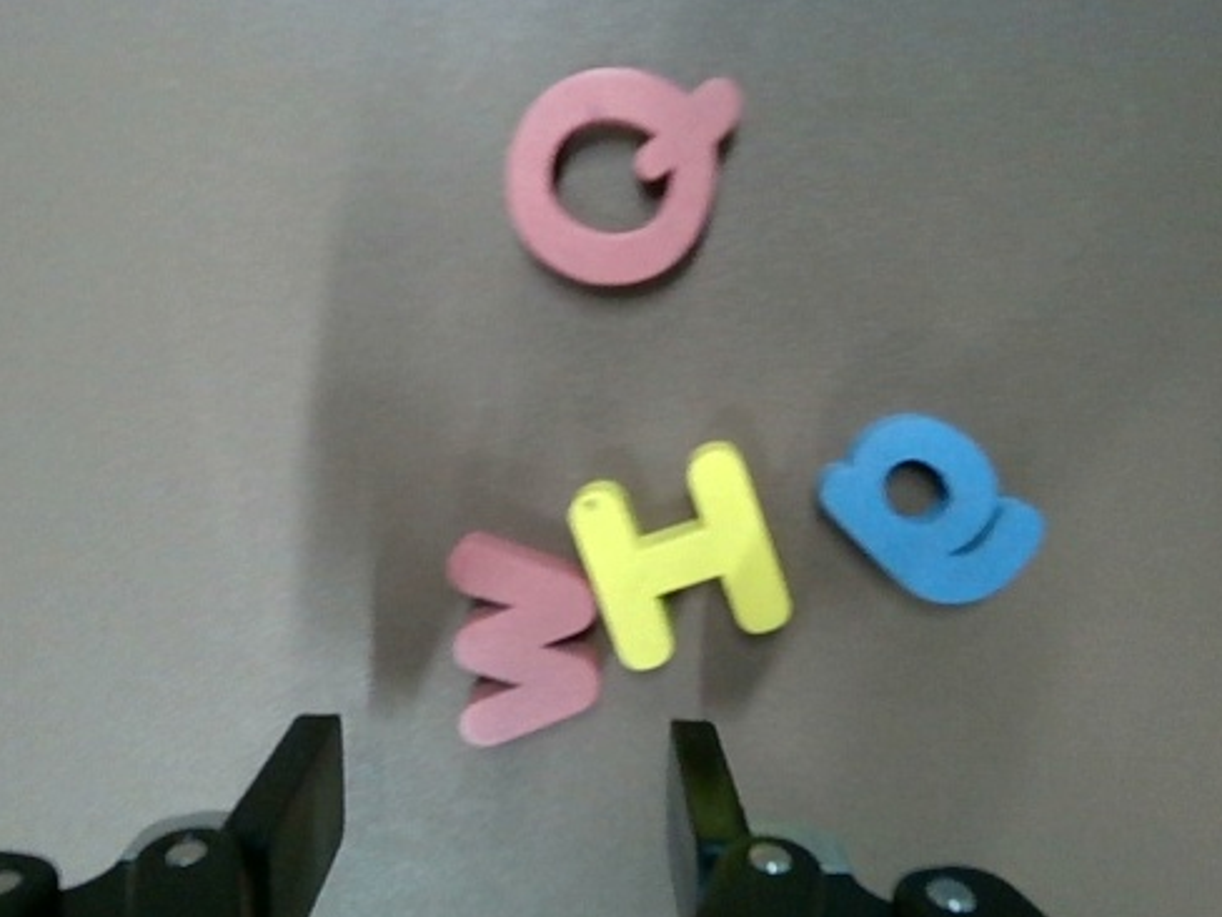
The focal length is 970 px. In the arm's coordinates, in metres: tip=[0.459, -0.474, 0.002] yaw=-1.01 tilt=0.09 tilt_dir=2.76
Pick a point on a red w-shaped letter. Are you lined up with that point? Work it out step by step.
Red w-shaped letter: at (542, 682)
Where the gripper would land: (511, 764)
Gap right in the image ≈ 0.007 m
Gap up in the image ≈ 0.019 m
Image right, in the arm's axes = (cos(yaw), sin(yaw)) = (cos(-1.01), sin(-1.01)) = (0.532, -0.847)
Image up, in the arm's axes = (-sin(yaw), cos(yaw)) = (0.847, 0.532)
Move = gap right · image right + gap up · image up = 0.007 · (0.532, -0.847) + 0.019 · (0.847, 0.532) = (0.020, 0.004) m
New position = tip + move = (0.459, -0.474) + (0.020, 0.004) = (0.479, -0.470) m
Distance to move = √(0.020² + 0.004²) = 0.02040 m
Lined up (within 0.02 m)? 0.02040 ≥ 0.02, so no
